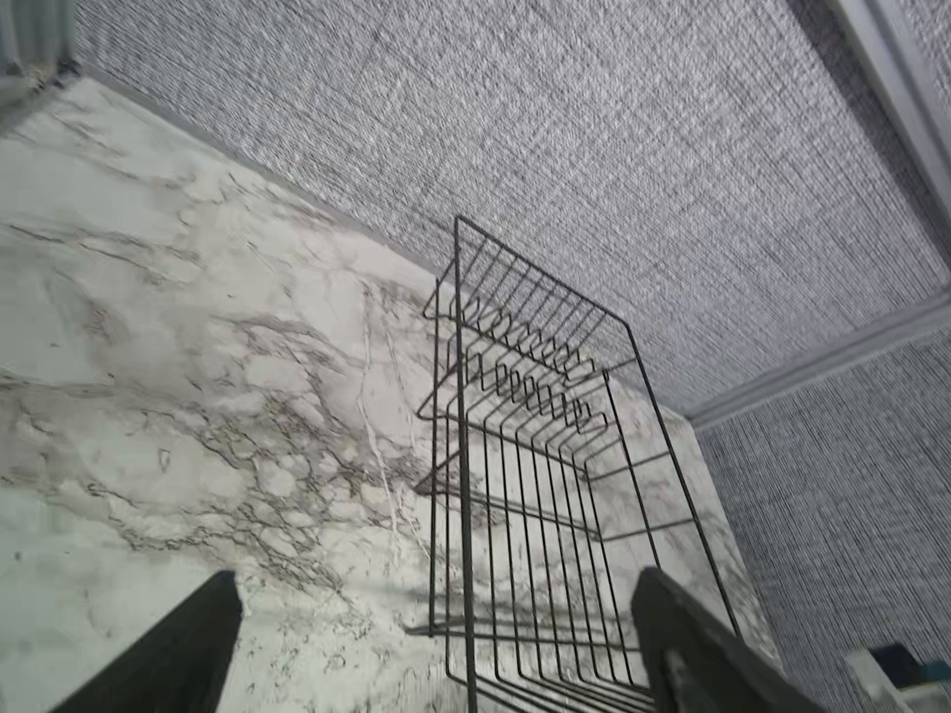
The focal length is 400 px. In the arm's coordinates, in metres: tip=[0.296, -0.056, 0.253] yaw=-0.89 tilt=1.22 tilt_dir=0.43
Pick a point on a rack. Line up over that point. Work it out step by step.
Rack: pixel (533, 577)
Going straight down, the gripper lands at: (217, 659)
Error right in the image ≈ 0.291 m
Error up in the image ≈ 0.076 m
Image right, in the arm's axes = (cos(yaw), sin(yaw)) = (cos(-0.89), sin(-0.89)) = (0.629, -0.777)
Image up, in the arm's axes = (-sin(yaw), cos(yaw)) = (0.777, 0.629)
Move = error right × image right + error up × image up = 0.291 × (0.629, -0.777) + 0.076 × (0.777, 0.629) = (0.242, -0.178) m
Target = tip + move = (0.296, -0.056) + (0.242, -0.178) = (0.538, -0.234) m
Length of the move = √(0.242² + (-0.178)²) = 0.300 m
Lined up before moving (within 0.02 m)? 0.300 ≥ 0.02, so no
